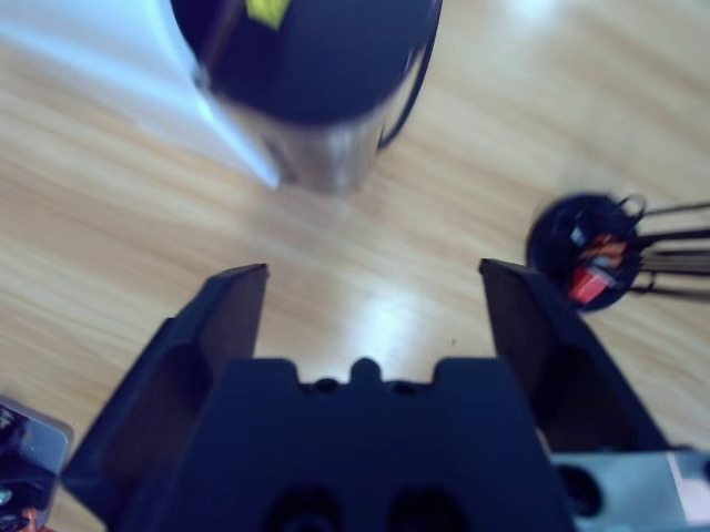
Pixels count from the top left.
Am I right that the spot at (473, 353) is closer to the camera than the spot at (137, 43), or not? Return a boolean.
Answer:
false
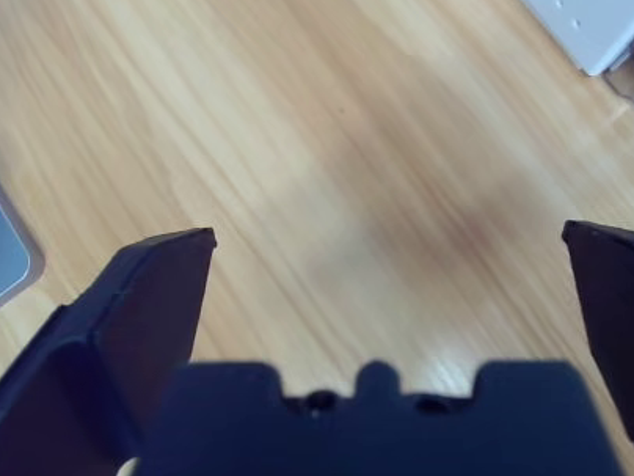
Am I right that the spot at (499, 318) is closer to the camera than the spot at (176, 286), or not? Return a boolean.
Answer:
false
